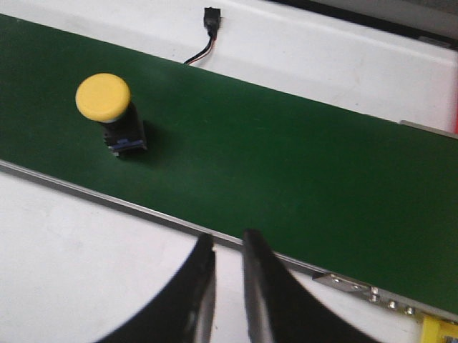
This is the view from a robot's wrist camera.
Find the depth of the green conveyor belt located at (351, 192). Use millimeters. Answer in a sentence.
The depth is 303 millimeters.
Find the depth of the small black connector located at (212, 17). Use millimeters. Answer in a sentence.
The depth is 436 millimeters.
Need to align with the small black connector located at (212, 17): what's my horizontal and vertical correction? Use millimeters. Answer in a sentence.
Move 24 millimeters left and 86 millimeters up.
